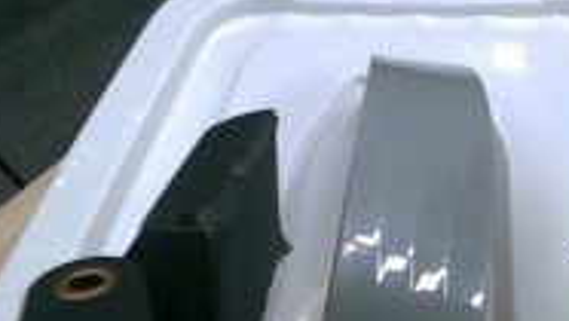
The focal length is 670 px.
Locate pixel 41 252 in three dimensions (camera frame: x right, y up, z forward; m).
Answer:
(-0.055, -0.021, 0.164)

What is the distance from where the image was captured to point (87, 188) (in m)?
0.18

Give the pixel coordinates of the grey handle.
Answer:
[414, 255]

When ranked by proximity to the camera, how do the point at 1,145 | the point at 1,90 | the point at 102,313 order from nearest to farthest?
the point at 102,313
the point at 1,145
the point at 1,90

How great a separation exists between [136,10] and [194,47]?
4.973 ft

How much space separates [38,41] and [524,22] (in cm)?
159.6

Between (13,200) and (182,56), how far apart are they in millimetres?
194

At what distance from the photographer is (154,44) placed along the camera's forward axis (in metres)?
0.21

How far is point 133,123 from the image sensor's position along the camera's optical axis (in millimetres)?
188

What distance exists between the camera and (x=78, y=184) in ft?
0.58

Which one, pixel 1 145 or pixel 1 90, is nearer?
pixel 1 145

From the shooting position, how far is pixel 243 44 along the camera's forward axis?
21.3 centimetres

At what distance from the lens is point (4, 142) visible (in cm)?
141.9

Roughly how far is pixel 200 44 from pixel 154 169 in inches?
1.80

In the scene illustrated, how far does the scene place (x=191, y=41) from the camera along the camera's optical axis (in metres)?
0.21

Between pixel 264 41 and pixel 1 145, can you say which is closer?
pixel 264 41

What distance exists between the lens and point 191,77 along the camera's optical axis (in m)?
0.21

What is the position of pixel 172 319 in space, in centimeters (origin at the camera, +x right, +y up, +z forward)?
(-1.2, -1.8, 7.7)
